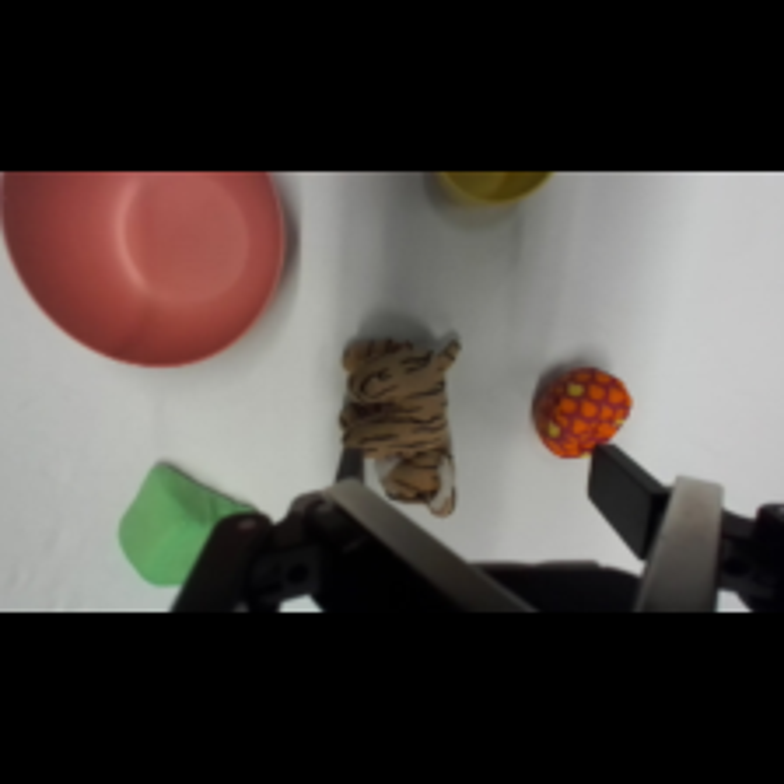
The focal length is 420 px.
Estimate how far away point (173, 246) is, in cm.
31.5
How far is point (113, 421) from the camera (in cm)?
34.8
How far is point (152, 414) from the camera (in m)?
0.347
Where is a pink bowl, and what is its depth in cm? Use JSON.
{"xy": [141, 267], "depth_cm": 31.7}
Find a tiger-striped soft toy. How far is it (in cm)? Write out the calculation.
Pixel: (397, 407)
Opposite edges: (344, 425), (445, 430)
Apparent span = sqrt((445 - 344)^2 + (430 - 425)^2) = 101 px
True span: about 7.3 cm
Depth = focal length * true span / apparent span = 420 * 7.3 / 101 = 30.4 cm
